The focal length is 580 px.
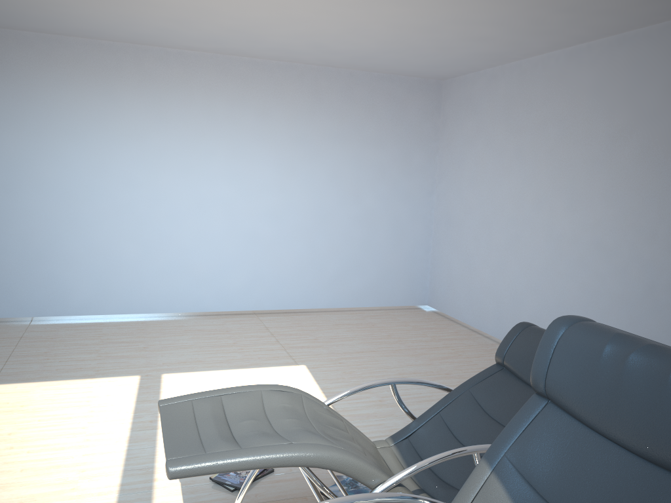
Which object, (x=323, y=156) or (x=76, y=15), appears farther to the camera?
(x=323, y=156)

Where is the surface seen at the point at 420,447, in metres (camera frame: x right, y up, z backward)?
(0.41, -0.95, -2.83)

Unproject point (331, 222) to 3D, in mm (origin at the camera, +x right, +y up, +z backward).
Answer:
(-52, 356, -7085)

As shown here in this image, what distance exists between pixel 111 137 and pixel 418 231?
382 cm

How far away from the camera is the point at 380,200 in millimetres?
7260

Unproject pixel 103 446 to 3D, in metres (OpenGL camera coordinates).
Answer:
(-1.39, -1.17, -3.50)

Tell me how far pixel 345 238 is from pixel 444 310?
5.04 ft

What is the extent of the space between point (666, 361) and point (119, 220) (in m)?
5.73

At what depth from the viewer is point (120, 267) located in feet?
20.8

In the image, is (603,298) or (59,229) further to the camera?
(59,229)

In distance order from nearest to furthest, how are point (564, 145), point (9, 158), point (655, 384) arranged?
point (655, 384)
point (564, 145)
point (9, 158)

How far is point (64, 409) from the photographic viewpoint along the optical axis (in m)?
3.98

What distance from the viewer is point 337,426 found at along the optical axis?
8.55 ft

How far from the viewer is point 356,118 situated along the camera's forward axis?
7.00 metres

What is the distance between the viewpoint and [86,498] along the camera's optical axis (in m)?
2.95

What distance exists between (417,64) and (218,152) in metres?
2.41

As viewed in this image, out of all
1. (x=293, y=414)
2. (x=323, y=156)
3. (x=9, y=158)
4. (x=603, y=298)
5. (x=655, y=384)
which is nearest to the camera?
(x=655, y=384)

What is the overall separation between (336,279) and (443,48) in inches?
119

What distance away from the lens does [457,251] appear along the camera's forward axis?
23.0 ft

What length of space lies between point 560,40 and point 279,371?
373cm

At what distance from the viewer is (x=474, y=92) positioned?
6676mm

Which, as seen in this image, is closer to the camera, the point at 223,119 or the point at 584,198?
the point at 584,198

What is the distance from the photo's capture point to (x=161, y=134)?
6.29 metres
